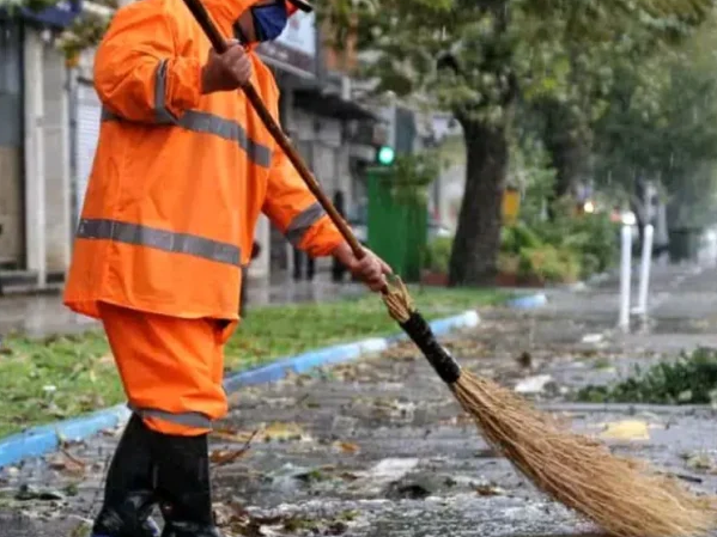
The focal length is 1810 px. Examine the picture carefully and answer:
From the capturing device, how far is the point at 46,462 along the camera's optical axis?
27.7ft

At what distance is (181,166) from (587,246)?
36.4 metres

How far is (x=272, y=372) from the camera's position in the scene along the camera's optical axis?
13.0 m

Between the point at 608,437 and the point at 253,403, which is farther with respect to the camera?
the point at 253,403

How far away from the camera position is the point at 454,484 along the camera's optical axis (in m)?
7.57

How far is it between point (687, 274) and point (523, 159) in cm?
1151

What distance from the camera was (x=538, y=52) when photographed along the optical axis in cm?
2094

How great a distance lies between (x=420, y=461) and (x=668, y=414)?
99.3 inches

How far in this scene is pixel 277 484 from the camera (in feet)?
24.9

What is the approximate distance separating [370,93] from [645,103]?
9475mm

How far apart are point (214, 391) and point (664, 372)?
6366 millimetres

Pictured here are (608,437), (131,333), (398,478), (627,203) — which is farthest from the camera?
(627,203)

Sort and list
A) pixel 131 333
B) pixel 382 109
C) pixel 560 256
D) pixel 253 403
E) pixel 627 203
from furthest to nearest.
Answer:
pixel 627 203 → pixel 382 109 → pixel 560 256 → pixel 253 403 → pixel 131 333

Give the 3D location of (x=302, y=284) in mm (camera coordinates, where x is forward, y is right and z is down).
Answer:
(33335, -1034, 286)

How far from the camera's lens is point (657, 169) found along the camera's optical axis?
5667 centimetres

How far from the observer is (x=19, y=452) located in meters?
8.39

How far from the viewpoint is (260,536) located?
6283 mm

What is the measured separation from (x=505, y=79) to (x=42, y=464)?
19.0m

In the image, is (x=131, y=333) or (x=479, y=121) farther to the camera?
(x=479, y=121)

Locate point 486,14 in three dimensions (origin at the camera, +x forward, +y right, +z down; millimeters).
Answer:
(21319, 1502, -2976)

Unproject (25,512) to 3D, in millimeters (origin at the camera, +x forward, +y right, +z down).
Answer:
(6823, -1255, 921)

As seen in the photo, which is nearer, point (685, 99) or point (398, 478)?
point (398, 478)

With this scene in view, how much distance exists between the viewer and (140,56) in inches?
214
